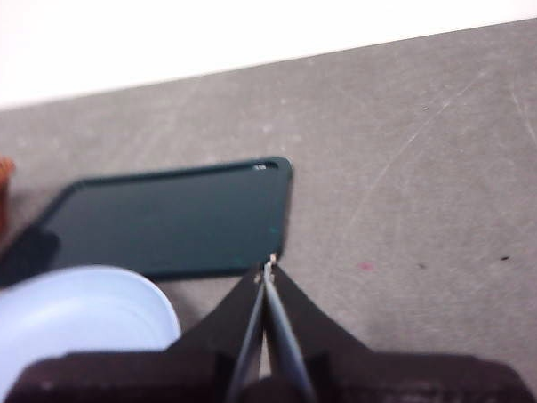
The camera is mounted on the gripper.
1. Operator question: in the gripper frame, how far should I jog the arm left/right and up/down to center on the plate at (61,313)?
It's 155 mm to the left and 122 mm down.
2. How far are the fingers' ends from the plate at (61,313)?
The plate at (61,313) is 247 mm away.
